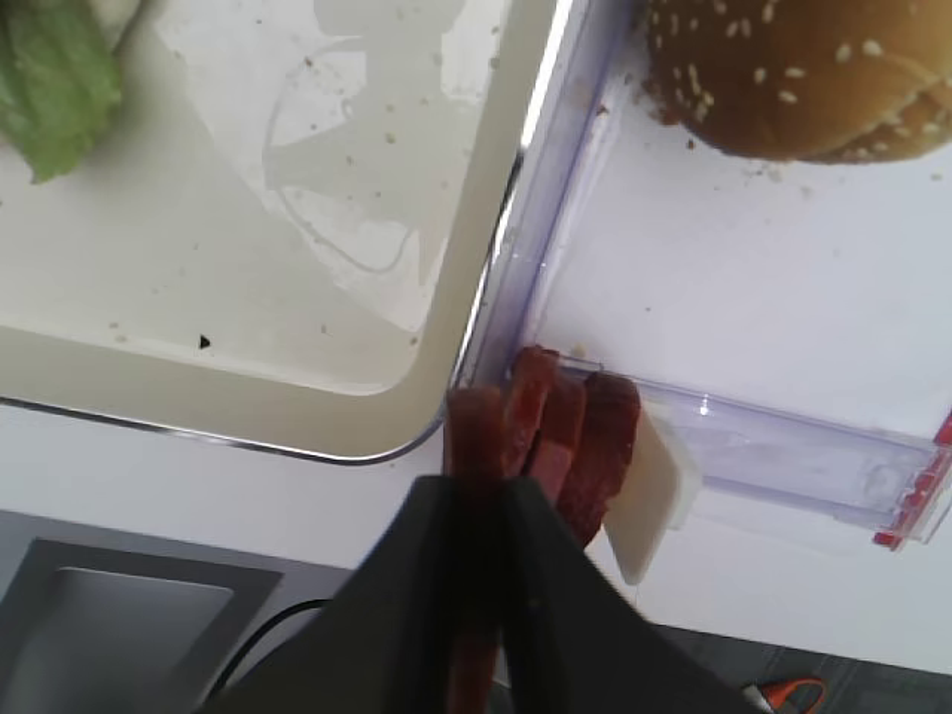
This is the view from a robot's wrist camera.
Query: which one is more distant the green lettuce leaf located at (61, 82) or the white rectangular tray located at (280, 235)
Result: The white rectangular tray.
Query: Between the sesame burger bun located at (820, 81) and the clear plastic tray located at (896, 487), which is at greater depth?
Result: The clear plastic tray.
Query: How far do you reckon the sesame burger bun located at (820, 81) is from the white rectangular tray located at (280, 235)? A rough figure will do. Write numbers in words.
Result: Fifteen centimetres.
